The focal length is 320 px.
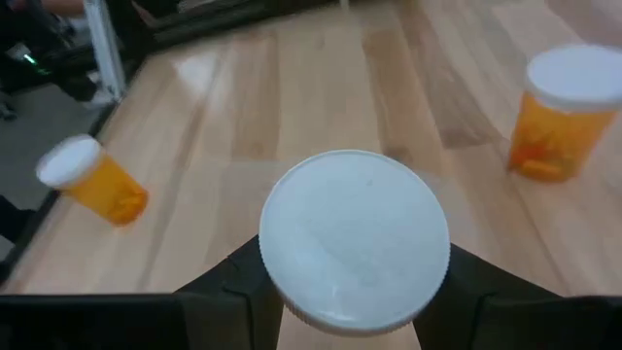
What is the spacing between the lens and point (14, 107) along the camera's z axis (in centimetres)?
262.2

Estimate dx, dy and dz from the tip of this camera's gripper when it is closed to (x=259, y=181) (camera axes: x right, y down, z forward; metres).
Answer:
(-0.055, -0.016, 0.149)

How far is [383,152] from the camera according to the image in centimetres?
24.2

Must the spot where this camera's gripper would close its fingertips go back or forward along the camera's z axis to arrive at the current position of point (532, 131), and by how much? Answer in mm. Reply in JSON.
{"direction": "forward", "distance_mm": 67}

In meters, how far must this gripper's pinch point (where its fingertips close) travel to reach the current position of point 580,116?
0.13

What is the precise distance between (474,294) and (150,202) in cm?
27.9

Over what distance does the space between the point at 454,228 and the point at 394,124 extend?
0.10m

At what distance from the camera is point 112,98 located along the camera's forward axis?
1.371 ft

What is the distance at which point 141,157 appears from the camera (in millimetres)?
323

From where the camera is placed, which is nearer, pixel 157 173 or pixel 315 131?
pixel 315 131

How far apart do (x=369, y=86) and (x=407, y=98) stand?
0.138ft

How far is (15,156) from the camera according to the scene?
2.12 metres

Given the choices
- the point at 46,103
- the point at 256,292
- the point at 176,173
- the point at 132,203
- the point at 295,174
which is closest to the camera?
the point at 256,292

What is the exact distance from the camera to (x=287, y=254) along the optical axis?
0.237 ft

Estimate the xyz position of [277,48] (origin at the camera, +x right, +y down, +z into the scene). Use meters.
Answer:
(-0.044, -0.161, 0.390)

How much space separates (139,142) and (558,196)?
1.224ft

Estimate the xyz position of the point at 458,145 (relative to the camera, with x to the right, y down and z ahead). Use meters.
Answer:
(0.105, -0.024, 0.227)

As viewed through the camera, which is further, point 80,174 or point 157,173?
point 157,173

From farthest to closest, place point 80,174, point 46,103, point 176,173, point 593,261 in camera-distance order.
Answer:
point 46,103, point 176,173, point 80,174, point 593,261

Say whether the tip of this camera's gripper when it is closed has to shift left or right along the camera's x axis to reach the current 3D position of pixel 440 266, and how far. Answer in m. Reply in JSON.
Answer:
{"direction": "right", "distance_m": 0.018}

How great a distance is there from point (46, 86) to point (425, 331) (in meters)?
0.69

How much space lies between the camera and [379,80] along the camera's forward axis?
29.8 cm

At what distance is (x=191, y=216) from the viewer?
253mm

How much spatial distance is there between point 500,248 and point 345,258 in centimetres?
14.4

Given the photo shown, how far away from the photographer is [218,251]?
225 mm

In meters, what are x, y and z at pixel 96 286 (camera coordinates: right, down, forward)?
(-0.163, 0.081, 0.235)

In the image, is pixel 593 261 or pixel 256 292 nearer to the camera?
pixel 256 292
